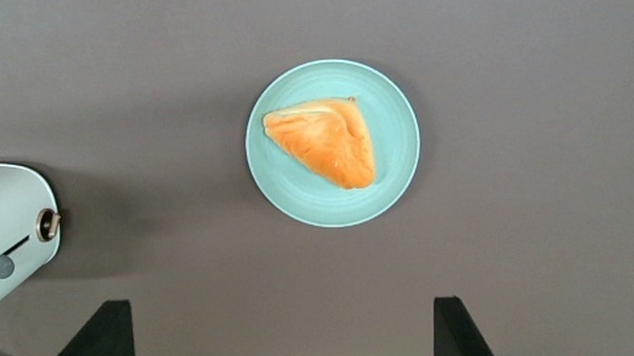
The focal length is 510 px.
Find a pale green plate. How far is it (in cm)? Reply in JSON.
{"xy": [309, 198], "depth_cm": 61.3}
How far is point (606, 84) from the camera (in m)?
0.587
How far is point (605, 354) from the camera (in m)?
0.659
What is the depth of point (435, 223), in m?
0.628
